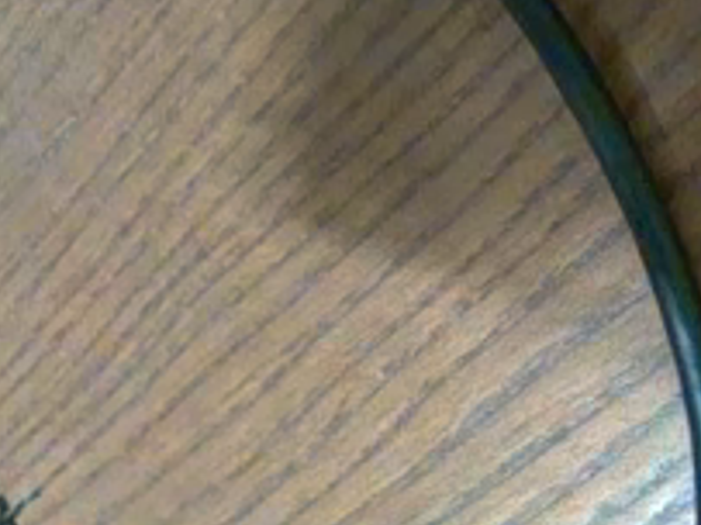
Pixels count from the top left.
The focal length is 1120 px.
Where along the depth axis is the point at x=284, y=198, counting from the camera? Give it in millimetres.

140mm, roughly.

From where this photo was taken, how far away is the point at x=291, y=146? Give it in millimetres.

It's 138mm away.

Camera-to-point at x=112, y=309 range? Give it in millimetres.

The camera is 160mm from the point at x=112, y=309.

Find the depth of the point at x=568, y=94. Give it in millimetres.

115mm, roughly.

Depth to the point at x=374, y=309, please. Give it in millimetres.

136mm from the camera.

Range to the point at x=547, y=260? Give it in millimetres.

The point at x=547, y=260 sits about 122mm away.

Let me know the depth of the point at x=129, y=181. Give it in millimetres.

Looks like 154mm.

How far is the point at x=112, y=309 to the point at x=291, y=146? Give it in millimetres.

~39mm

